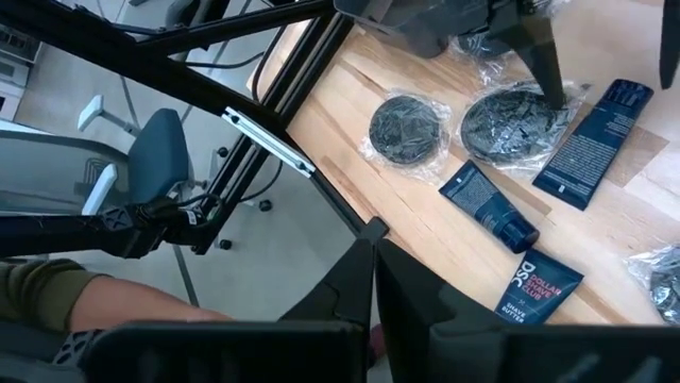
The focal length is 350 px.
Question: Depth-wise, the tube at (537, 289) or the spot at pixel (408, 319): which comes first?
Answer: The spot at pixel (408, 319) is closest.

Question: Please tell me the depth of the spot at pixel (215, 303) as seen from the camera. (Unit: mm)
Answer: Maybe 1992 millimeters.

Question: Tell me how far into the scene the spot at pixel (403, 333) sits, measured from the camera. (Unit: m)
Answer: I'd estimate 0.073 meters.

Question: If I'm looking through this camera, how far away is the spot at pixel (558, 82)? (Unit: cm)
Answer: Roughly 26.5 centimeters from the viewpoint.

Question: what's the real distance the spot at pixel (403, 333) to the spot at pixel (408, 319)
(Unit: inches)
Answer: It comes to 0.2 inches.

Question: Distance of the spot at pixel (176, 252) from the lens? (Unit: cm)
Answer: Roughly 243.3 centimeters from the viewpoint.

